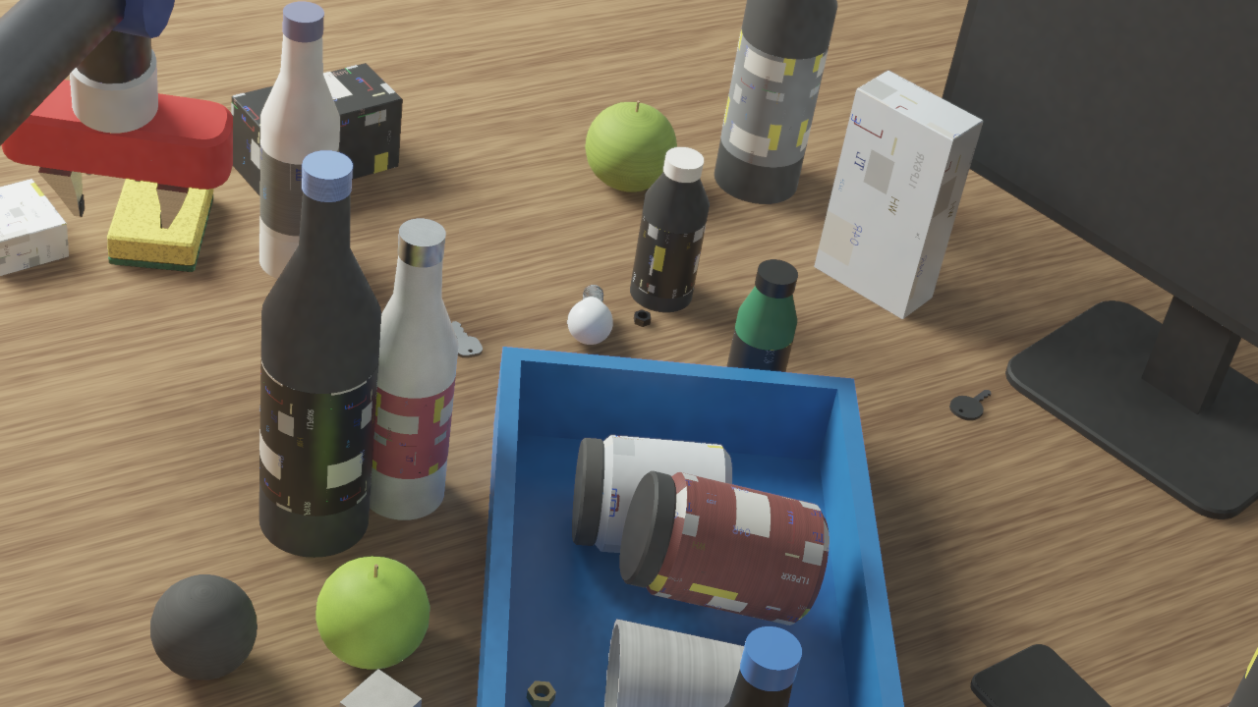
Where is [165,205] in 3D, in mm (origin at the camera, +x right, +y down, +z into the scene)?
(-332, -106, 1411)

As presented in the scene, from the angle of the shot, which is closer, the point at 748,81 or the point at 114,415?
the point at 114,415

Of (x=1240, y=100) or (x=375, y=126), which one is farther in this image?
(x=375, y=126)

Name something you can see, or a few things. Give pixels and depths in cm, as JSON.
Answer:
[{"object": "jar", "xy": [724, 547], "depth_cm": 125.8}, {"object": "box", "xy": [896, 192], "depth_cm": 158.5}]

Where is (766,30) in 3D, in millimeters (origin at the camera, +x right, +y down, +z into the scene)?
(114, -269, 1639)

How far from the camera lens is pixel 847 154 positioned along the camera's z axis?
63.07 inches

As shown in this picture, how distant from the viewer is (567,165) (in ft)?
5.743

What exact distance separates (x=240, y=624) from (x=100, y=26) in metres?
0.379

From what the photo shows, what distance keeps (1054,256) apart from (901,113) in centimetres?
27.1

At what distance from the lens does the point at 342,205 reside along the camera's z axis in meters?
1.195

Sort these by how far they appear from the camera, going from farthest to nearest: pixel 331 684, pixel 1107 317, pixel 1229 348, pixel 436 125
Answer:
pixel 436 125, pixel 1107 317, pixel 1229 348, pixel 331 684

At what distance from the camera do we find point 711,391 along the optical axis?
1.443 m

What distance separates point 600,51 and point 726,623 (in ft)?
2.427

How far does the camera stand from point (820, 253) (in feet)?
5.477

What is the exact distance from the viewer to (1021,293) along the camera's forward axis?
66.60 inches

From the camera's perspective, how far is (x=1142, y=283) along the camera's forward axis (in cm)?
172.6

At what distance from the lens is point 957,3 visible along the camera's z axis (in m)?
2.073

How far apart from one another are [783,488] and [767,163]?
0.369 metres
